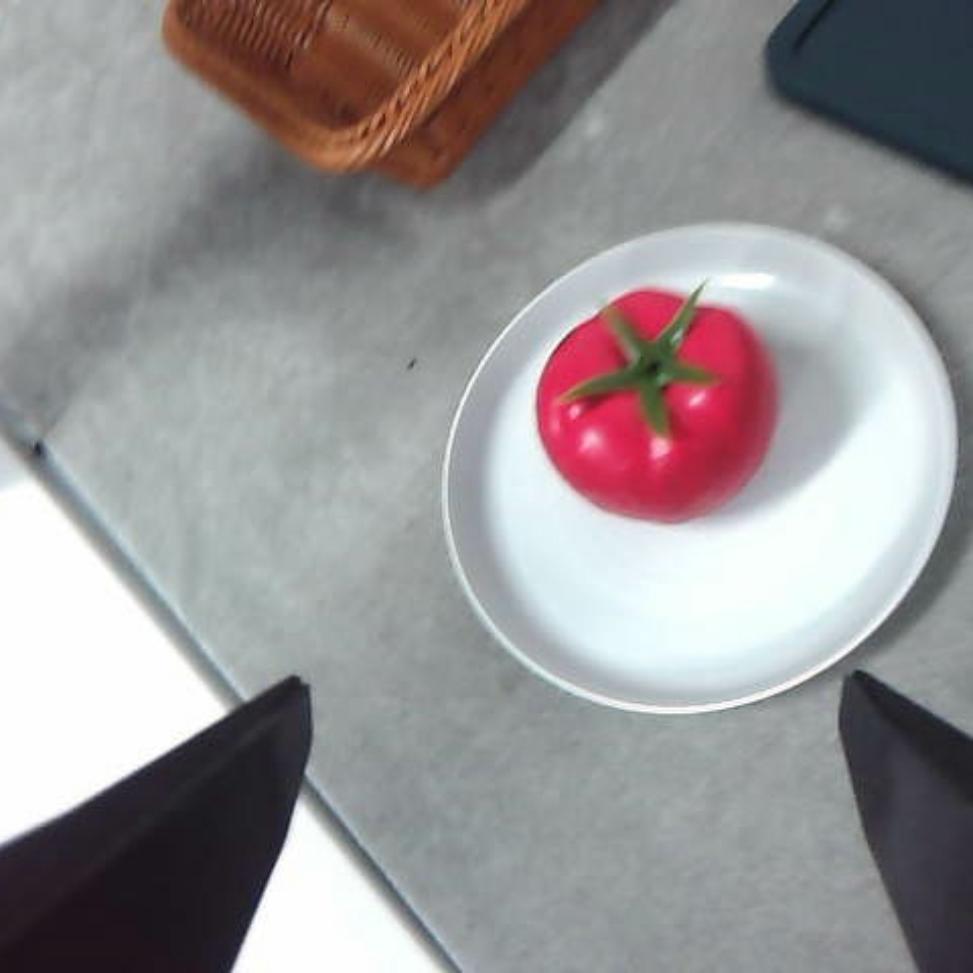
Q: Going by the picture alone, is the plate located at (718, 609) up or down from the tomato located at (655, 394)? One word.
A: down
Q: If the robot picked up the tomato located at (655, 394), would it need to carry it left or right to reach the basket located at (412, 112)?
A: left
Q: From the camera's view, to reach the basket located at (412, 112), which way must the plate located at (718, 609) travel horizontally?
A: left
